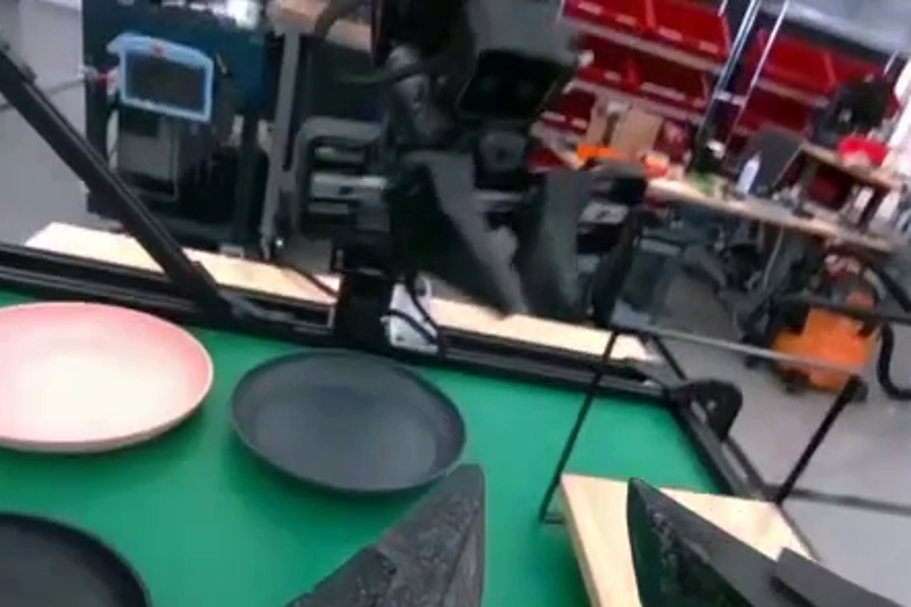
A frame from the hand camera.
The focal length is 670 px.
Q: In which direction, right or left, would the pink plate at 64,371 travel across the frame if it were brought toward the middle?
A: right
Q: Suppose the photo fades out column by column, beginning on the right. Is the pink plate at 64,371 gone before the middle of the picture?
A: no
